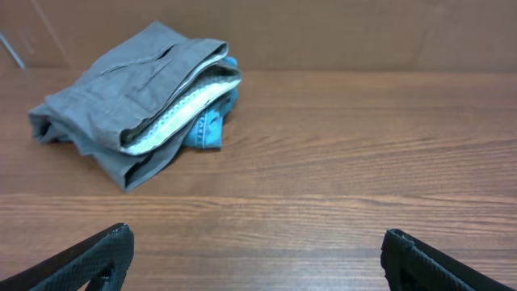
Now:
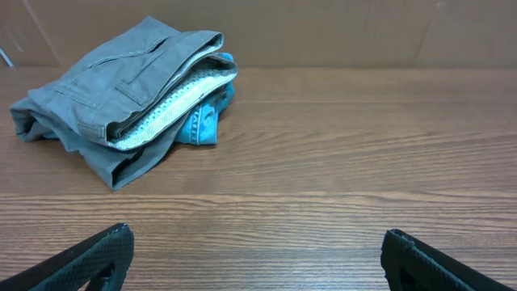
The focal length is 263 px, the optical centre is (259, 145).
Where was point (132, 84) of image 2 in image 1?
[142, 91]
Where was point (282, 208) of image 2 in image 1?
[282, 211]
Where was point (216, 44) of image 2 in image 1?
[221, 53]
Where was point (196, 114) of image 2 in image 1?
[202, 119]
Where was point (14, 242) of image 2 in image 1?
[37, 240]
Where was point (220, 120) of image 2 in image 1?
[224, 124]
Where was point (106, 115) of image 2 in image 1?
[118, 122]
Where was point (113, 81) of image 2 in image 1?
[124, 88]
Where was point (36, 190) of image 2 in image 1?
[54, 191]
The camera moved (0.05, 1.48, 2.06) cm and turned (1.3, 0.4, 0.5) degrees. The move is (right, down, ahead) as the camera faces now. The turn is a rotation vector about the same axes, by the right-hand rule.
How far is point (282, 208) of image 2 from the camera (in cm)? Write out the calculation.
In image 1: (282, 211)
Lens distortion: small
With the camera's turn undone = (282, 211) rotated by (-1.3, -0.4, -0.5) degrees = (281, 217)
Disparity in y = 217 - 208 = 9 px, too small to triangulate
Depth by eye ≈ 29.4 cm
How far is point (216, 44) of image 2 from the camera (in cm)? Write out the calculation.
In image 1: (221, 53)
Lens distortion: small
With the camera's turn undone = (221, 53) rotated by (-1.3, -0.4, -0.5) degrees = (219, 60)
Disparity in y = 60 - 44 = 16 px
Pixels from centre = 60 - 145 = -85 px
Depth = (focal length × move down - pixels from centre × move ahead) / disparity = (263 × 1.48 - (-85) × 2.06) / 16 = (389.24 - (-175.1)) / 16 = 564.34 / 16 = 35.3 cm
